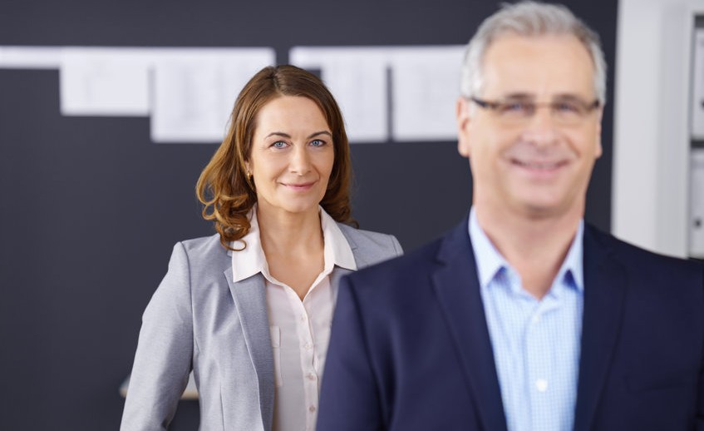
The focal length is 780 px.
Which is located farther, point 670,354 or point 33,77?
point 33,77

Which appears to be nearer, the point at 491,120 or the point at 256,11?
the point at 491,120

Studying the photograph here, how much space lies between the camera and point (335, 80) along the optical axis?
3.62m

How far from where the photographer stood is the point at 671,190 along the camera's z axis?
139 inches

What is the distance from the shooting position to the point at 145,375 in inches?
68.8

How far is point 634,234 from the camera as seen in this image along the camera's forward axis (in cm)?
368

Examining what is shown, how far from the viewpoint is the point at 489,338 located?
3.40 ft

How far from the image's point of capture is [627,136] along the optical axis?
144 inches

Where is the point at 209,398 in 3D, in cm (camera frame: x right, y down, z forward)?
(-32, 41, 175)

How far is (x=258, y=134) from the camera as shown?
191cm

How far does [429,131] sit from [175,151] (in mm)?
1190

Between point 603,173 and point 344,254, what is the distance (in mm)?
2137

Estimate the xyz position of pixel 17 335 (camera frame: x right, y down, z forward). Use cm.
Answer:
(-155, 56, 361)

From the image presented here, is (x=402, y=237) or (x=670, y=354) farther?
(x=402, y=237)

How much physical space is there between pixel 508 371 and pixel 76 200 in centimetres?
294

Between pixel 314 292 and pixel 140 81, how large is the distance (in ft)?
6.73

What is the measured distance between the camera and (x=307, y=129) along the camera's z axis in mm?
1892

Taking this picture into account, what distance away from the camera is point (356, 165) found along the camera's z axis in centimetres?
364

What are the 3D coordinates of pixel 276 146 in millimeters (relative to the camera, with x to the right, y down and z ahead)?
(-184, -169, 1897)

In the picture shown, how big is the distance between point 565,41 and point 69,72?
3036mm

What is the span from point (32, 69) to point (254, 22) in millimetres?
1034
